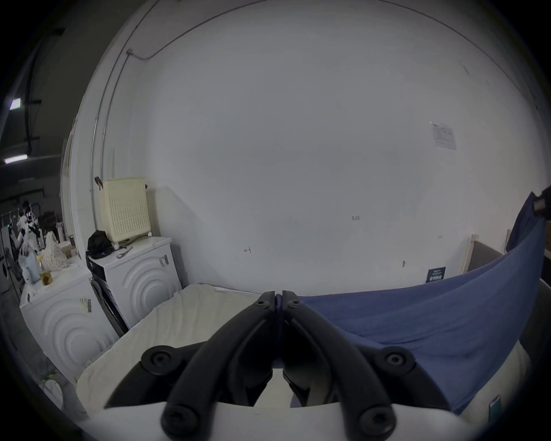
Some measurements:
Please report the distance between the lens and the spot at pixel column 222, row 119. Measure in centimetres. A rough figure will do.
About 89cm.
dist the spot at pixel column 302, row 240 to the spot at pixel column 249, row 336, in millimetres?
Estimated: 864mm.
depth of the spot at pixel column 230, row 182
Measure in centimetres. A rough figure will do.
96cm from the camera.
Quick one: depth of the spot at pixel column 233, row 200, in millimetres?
978mm or so.
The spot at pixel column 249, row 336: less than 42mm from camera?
no
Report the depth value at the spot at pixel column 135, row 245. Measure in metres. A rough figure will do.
The camera is 0.86m from the spot at pixel column 135, row 245.
